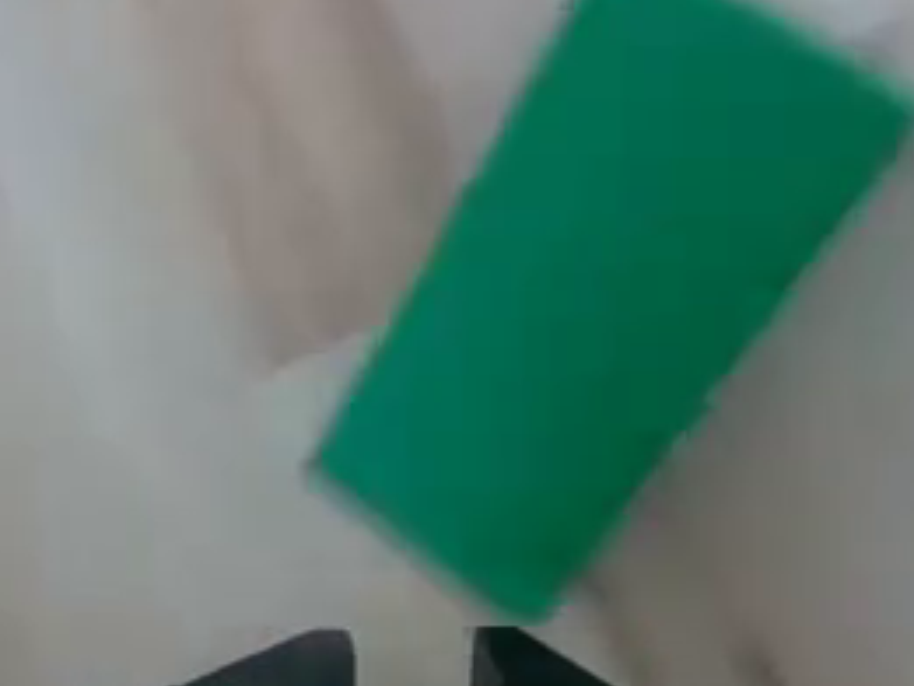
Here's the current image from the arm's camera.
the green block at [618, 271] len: 5.8 cm
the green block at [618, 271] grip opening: 2.9 cm
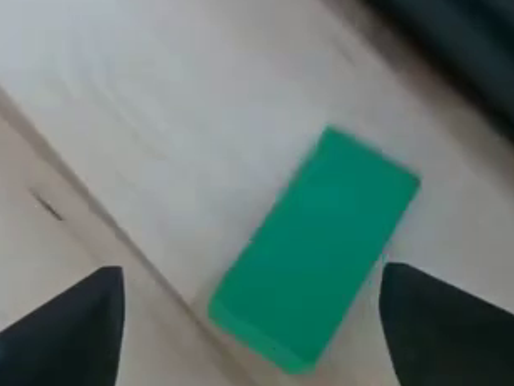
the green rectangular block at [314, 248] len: 6.0 cm
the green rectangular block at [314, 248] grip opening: 2.8 cm
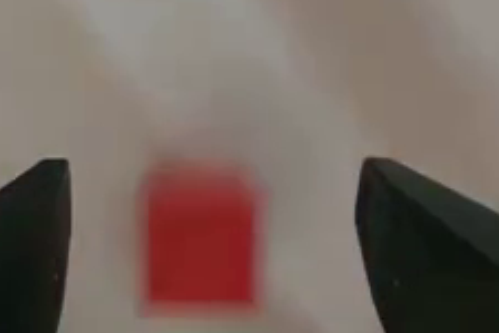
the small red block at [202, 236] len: 4.1 cm
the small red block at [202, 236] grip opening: 2.9 cm
